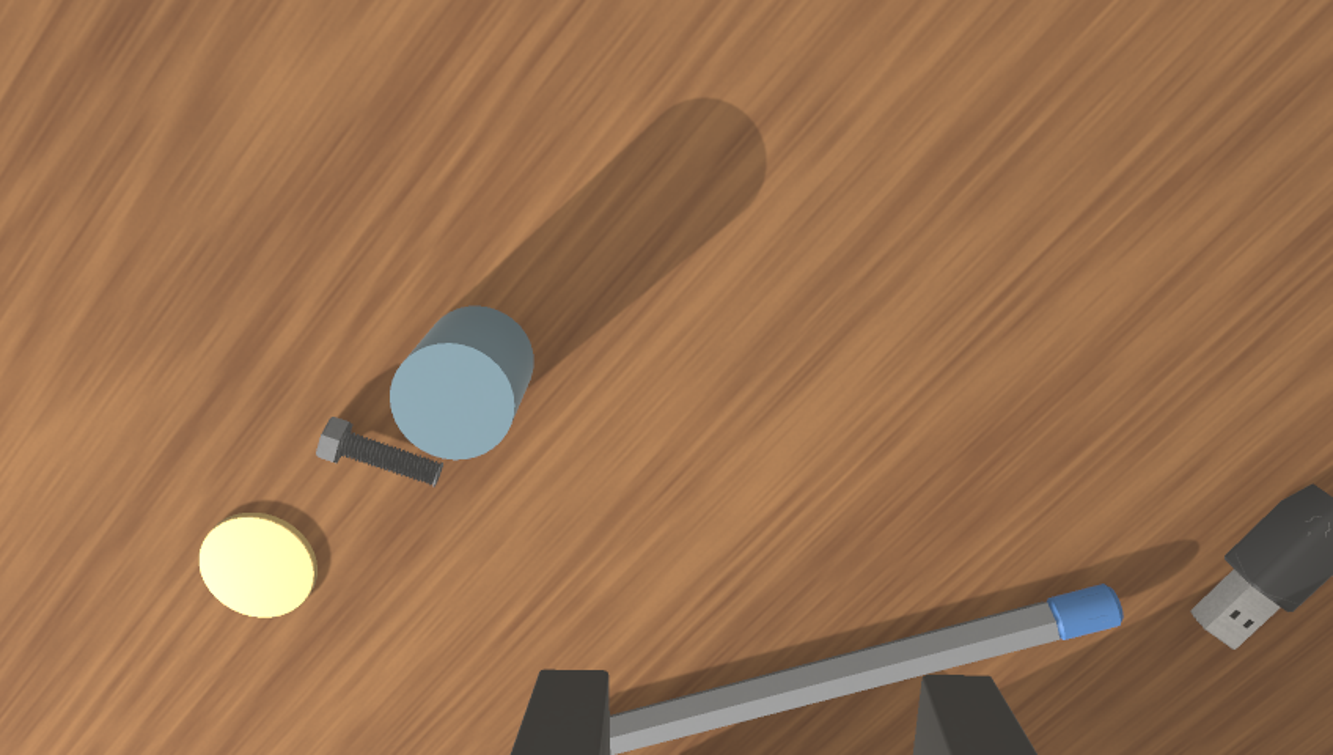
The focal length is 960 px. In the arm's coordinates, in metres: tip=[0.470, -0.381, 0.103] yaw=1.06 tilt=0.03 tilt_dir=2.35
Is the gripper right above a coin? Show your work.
Coin: at (258, 565)
Where the gripper would land: (727, 468)
Gap right in the picture ≈ -0.092 m
Gap up in the picture ≈ -0.020 m
Picture right, in the arm's axes = (cos(yaw), sin(yaw)) = (cos(1.06), sin(1.06)) = (0.489, 0.872)
Picture up, in the arm's axes = (-sin(yaw), cos(yaw)) = (-0.872, 0.489)
Move = gap right × picture right + gap up × picture up = -0.092 × (0.489, 0.872) + (-0.020) × (-0.872, 0.489) = (-0.028, -0.090) m
New position = tip + move = (0.470, -0.381) + (-0.028, -0.090) = (0.442, -0.471) m
Length of the move = √((-0.028)² + (-0.090)²) = 0.094 m
Lined up (within 0.02 m)? 0.094 ≥ 0.02, so no
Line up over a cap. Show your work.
Cap: at (462, 383)
Where the gripper would land: (727, 468)
Gap right in the picture ≈ -0.044 m
Gap up in the picture ≈ 0.026 m
Picture right, in the arm's axes = (cos(yaw), sin(yaw)) = (cos(1.06), sin(1.06)) = (0.489, 0.872)
Picture up, in the arm's axes = (-sin(yaw), cos(yaw)) = (-0.872, 0.489)
Move = gap right × picture right + gap up × picture up = -0.044 × (0.489, 0.872) + 0.026 × (-0.872, 0.489) = (-0.044, -0.026) m
New position = tip + move = (0.470, -0.381) + (-0.044, -0.026) = (0.426, -0.407) m
Length of the move = √((-0.044)² + (-0.026)²) = 0.051 m
Lined up before moving (within 0.02 m)? 0.051 ≥ 0.02, so no
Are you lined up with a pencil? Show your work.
Pencil: at (868, 667)
Where the gripper would land: (727, 468)
Gap right in the picture ≈ 0.029 m
Gap up in the picture ≈ -0.039 m
Picture right, in the arm's axes = (cos(yaw), sin(yaw)) = (cos(1.06), sin(1.06)) = (0.489, 0.872)
Picture up, in the arm's axes = (-sin(yaw), cos(yaw)) = (-0.872, 0.489)
Move = gap right × picture right + gap up × picture up = 0.029 × (0.489, 0.872) + (-0.039) × (-0.872, 0.489) = (0.048, 0.006) m
New position = tip + move = (0.470, -0.381) + (0.048, 0.006) = (0.518, -0.375) m
Length of the move = √(0.048² + 0.006²) = 0.048 m
Lined up (within 0.02 m)? 0.048 ≥ 0.02, so no
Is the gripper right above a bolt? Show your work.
Bolt: at (374, 453)
Where the gripper would land: (727, 468)
Gap right in the picture ≈ -0.065 m
Gap up in the picture ≈ 0.005 m
Picture right, in the arm's axes = (cos(yaw), sin(yaw)) = (cos(1.06), sin(1.06)) = (0.489, 0.872)
Picture up, in the arm's axes = (-sin(yaw), cos(yaw)) = (-0.872, 0.489)
Move = gap right × picture right + gap up × picture up = -0.065 × (0.489, 0.872) + 0.005 × (-0.872, 0.489) = (-0.036, -0.054) m
New position = tip + move = (0.470, -0.381) + (-0.036, -0.054) = (0.434, -0.435) m
Length of the move = √((-0.036)² + (-0.054)²) = 0.065 m
Lined up (within 0.02 m)? 0.065 ≥ 0.02, so no
